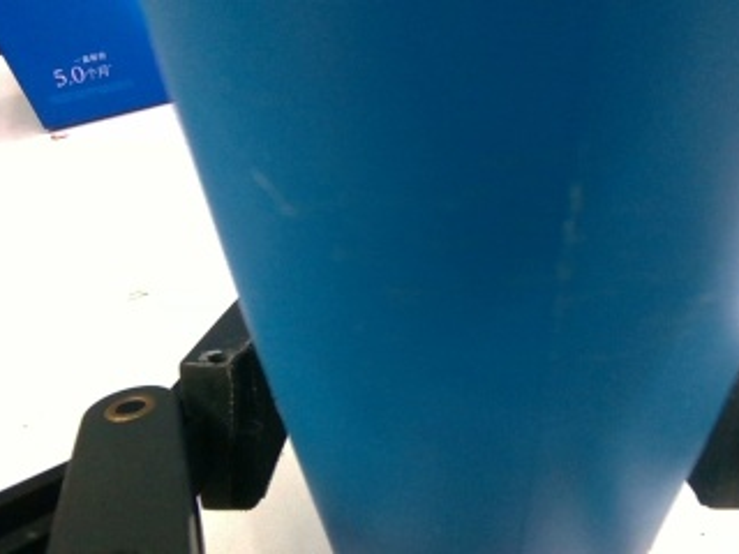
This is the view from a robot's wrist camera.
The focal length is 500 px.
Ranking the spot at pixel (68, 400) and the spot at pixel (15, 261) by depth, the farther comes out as the spot at pixel (15, 261).
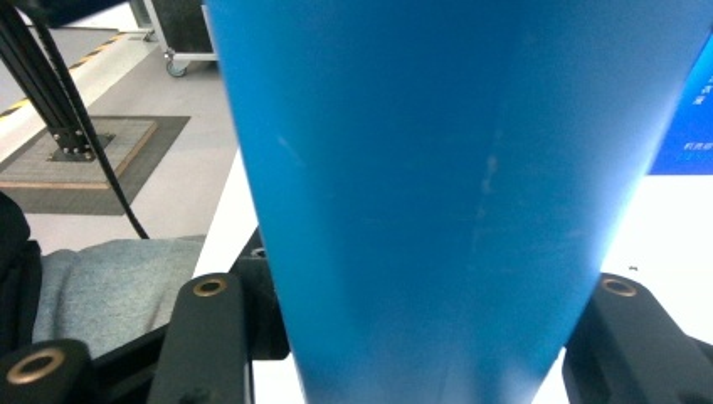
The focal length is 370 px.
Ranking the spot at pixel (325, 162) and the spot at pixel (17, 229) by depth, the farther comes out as the spot at pixel (17, 229).
